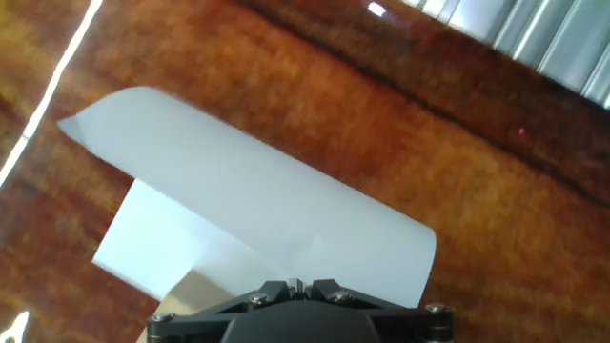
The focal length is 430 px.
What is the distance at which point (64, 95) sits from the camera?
0.349 metres

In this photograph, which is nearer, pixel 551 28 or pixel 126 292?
pixel 551 28

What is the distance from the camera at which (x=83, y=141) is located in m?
0.347

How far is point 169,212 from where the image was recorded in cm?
34.8

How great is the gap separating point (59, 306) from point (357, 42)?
325mm

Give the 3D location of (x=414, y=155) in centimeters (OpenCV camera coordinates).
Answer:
(8.3, -0.9, 33.8)

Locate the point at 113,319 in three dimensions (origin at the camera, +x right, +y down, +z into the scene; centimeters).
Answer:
(-16.0, 12.5, 35.7)

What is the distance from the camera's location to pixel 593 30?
328mm

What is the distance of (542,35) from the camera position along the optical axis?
32.9 centimetres

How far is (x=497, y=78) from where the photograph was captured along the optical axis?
33.2cm

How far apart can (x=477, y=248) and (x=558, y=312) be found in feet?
0.266

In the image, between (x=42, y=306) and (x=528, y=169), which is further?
(x=42, y=306)

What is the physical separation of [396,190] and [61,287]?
28.5 cm

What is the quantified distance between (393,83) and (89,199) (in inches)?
10.31

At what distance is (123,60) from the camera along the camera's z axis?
1.132 feet

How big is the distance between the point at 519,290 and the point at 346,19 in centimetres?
25.2

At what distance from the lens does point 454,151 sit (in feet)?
1.103

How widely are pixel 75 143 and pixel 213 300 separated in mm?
170

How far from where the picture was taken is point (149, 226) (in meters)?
0.350

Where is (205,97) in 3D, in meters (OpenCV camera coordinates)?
(-0.082, -0.056, 0.344)
